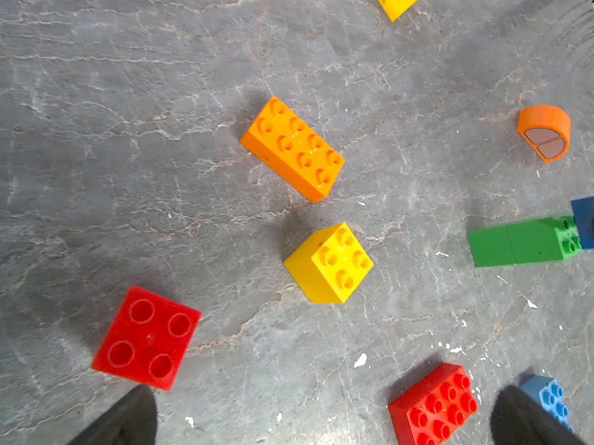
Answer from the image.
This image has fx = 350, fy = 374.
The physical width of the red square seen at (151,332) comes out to 31mm.
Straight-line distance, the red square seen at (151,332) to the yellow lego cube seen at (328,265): 90mm.
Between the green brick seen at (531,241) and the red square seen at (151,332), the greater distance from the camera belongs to the green brick.
